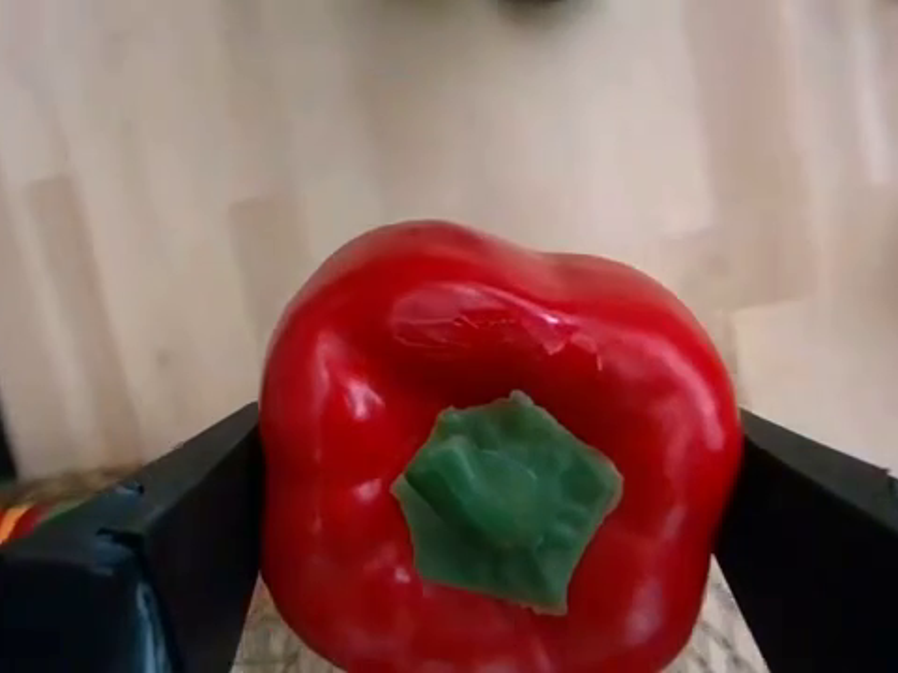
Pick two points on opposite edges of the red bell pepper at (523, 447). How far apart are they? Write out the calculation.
Actual span ≈ 6.6 cm
Opposite edges: (264, 447), (739, 447)
Span in the image = 739 − 264 = 475 px
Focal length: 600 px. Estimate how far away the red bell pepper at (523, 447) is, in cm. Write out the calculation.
Distance from the camera = focal length × actual span / span in the image = 600 × 6.6 / 475 = 8.3 cm
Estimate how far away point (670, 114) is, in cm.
33.6
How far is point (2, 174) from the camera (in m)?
0.387
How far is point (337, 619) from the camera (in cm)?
8.6
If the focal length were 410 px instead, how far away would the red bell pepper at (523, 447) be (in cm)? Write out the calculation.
Distance from the camera = focal length × actual span / span in the image = 410 × 6.6 / 475 = 5.7 cm
